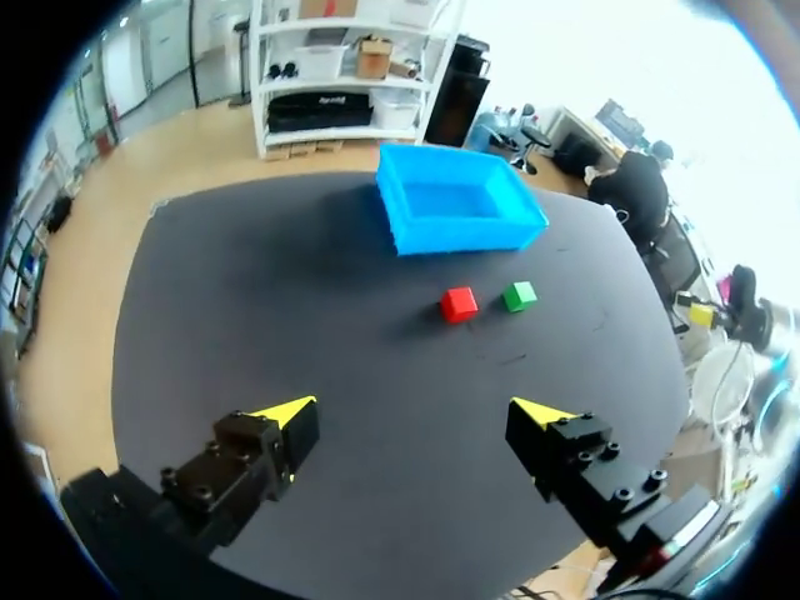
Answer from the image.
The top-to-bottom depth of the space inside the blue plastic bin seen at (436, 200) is 6.7 centimetres.
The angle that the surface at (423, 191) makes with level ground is 3 deg.
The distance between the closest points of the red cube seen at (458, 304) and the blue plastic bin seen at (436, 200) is 6.5 centimetres.
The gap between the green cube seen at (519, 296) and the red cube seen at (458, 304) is 6.5 centimetres.
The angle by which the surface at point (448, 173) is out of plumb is 6 deg.
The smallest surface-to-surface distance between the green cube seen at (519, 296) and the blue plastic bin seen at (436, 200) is 6.4 centimetres.
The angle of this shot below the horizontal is 60 deg.
